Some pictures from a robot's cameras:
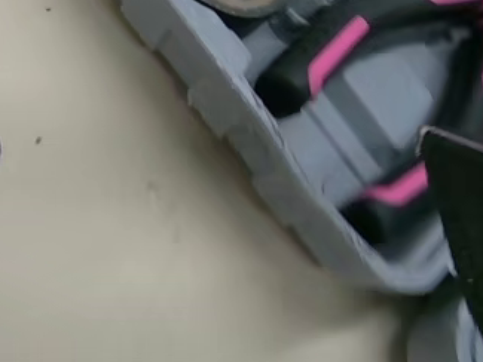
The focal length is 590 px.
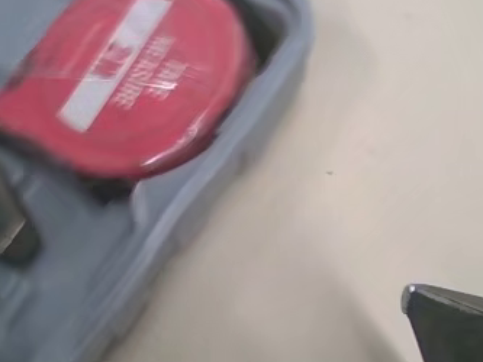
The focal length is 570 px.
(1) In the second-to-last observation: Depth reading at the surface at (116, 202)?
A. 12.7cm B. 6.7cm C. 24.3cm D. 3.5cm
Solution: A
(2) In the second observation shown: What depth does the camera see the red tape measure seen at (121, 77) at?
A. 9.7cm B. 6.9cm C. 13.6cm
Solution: C
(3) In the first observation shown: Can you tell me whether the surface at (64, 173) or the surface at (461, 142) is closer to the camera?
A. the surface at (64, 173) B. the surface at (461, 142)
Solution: B
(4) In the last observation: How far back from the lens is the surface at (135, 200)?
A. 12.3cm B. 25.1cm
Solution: A
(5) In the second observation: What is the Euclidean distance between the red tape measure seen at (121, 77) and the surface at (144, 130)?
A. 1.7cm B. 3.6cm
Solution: A
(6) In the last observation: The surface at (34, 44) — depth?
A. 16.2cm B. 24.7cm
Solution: A
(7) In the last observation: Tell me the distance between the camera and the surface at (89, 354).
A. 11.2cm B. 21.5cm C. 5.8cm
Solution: A
